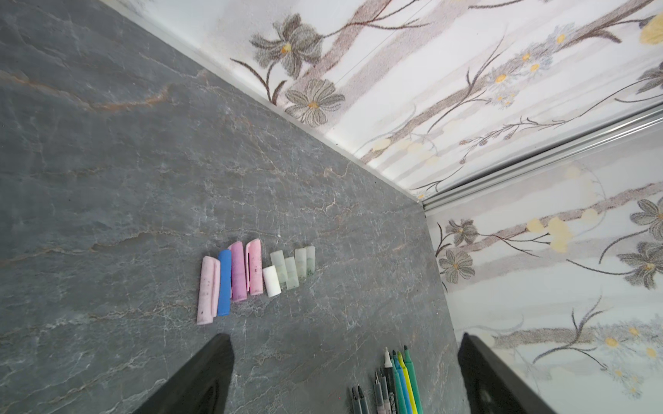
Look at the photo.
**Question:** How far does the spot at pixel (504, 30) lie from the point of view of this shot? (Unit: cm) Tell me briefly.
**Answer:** The spot at pixel (504, 30) is at a depth of 39.5 centimeters.

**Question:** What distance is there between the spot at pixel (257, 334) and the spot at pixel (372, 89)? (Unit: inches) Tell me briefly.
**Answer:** Straight-line distance, the spot at pixel (257, 334) to the spot at pixel (372, 89): 16.0 inches.

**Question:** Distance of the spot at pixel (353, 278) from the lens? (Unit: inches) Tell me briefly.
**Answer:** The spot at pixel (353, 278) lies at roughly 17.3 inches from the camera.

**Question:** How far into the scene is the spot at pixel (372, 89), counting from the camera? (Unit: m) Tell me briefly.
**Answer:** Along the camera's viewing axis, the spot at pixel (372, 89) is 0.467 meters out.

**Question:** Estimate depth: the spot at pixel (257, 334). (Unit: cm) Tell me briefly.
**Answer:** Seen from the camera, the spot at pixel (257, 334) lies at a depth of 28.6 centimeters.

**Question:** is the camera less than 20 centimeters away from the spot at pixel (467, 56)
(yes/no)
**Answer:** no

